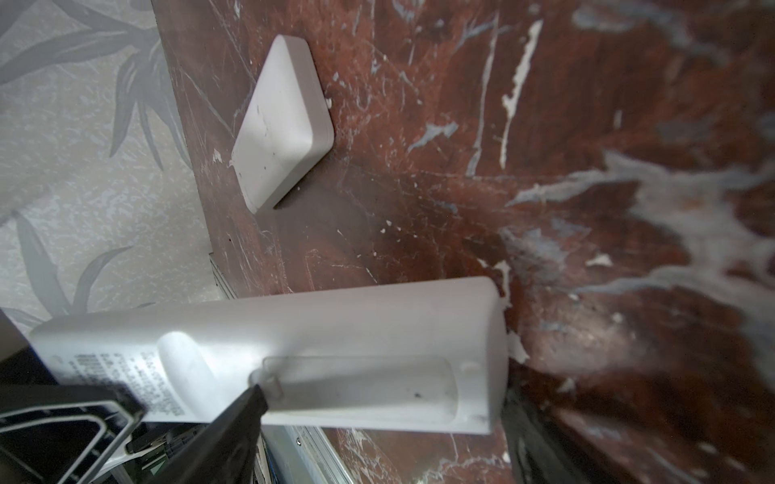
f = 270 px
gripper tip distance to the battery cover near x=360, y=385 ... 0.6 in
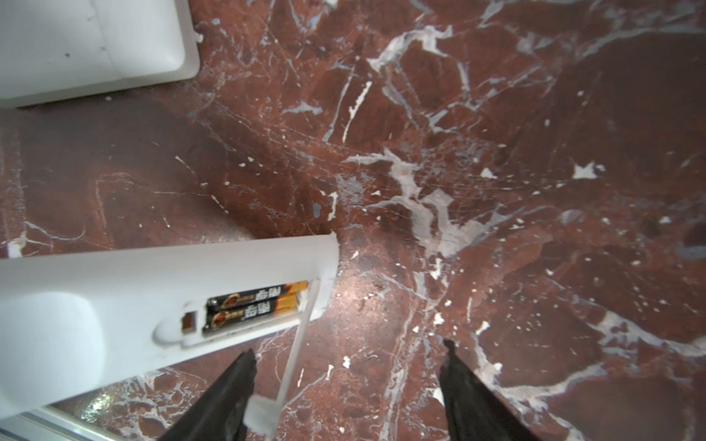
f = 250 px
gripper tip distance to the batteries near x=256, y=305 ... 1.7 in
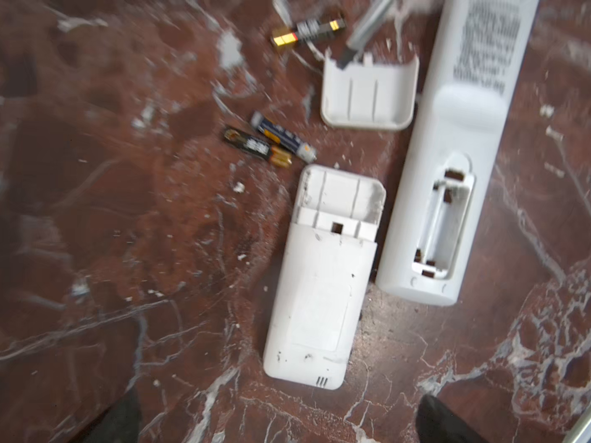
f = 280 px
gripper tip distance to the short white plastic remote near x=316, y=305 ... 3.4 in
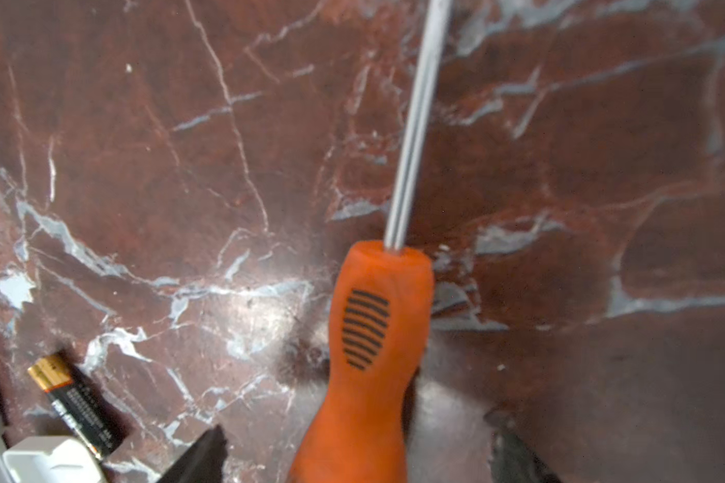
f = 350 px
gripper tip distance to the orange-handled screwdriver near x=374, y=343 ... 1.5 in
